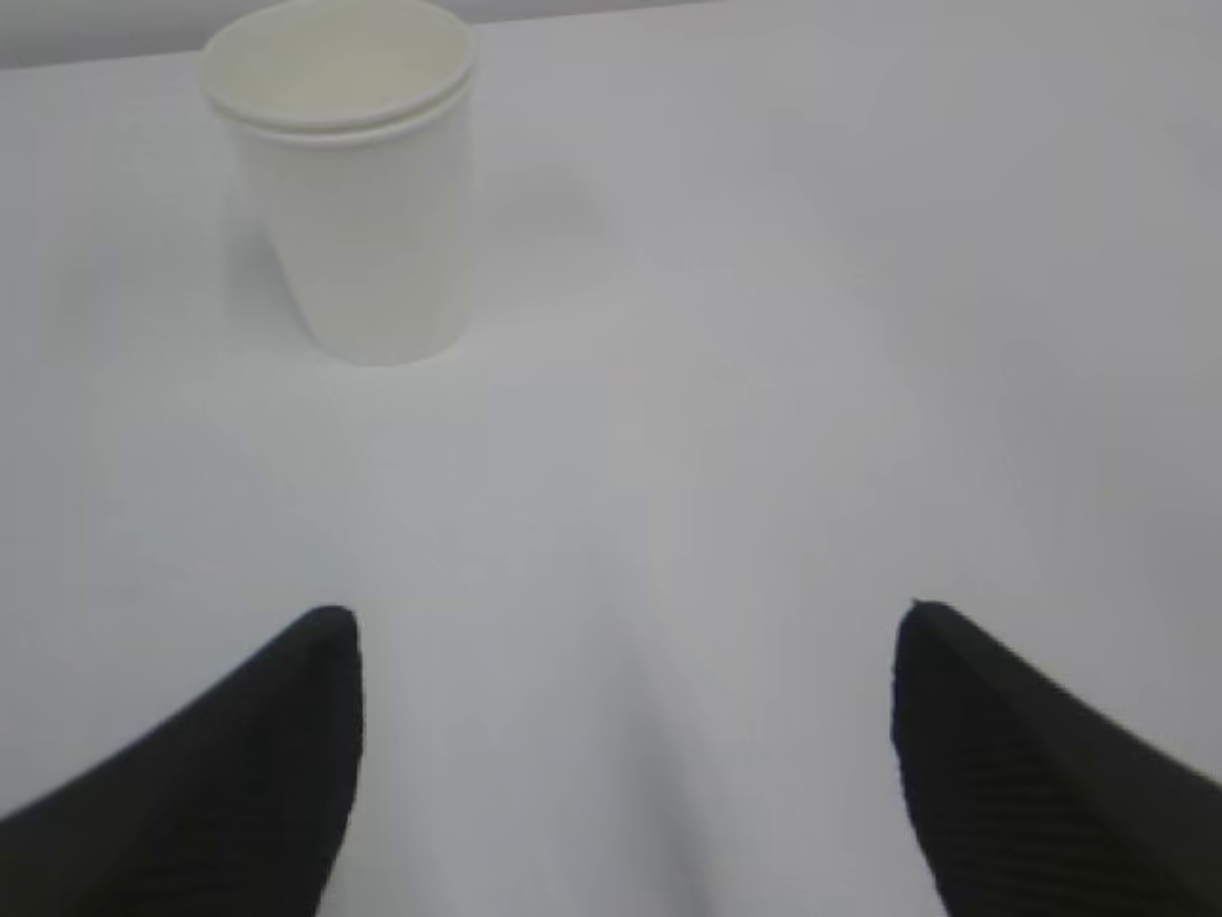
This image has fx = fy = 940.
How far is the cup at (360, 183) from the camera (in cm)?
24.9
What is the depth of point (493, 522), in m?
0.245
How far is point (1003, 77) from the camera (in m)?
0.430
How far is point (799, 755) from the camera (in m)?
0.200
